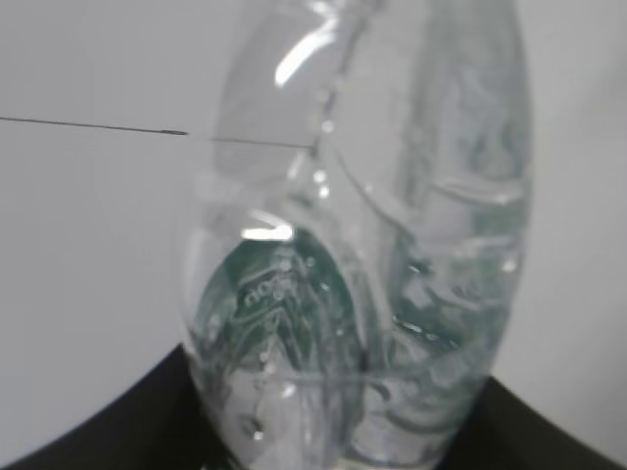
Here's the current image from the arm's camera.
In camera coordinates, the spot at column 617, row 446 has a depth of 24.8 centimetres.
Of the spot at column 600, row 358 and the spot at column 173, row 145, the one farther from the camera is the spot at column 173, row 145.
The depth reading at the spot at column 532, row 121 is 33.8 centimetres.
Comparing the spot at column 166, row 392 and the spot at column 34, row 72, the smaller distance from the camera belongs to the spot at column 166, row 392.
